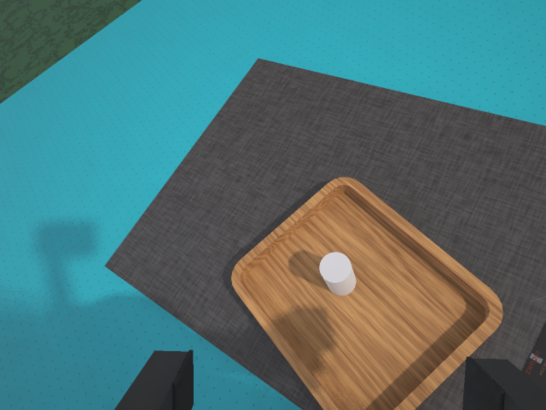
As for the point at (349,175) and the point at (321,344), the farther away is the point at (349,175).
As for the point at (116,108) and the tray at (383,312), the farther away is the point at (116,108).
As for the cap at (338,273) and the point at (359,90), the farther away is the point at (359,90).
Measured from the camera, the point at (458,325) is 0.228 meters away.
The distance from the camera to the point at (383,382) is 0.225 meters.
The range from the camera to the point at (496,350) is 0.219 meters.
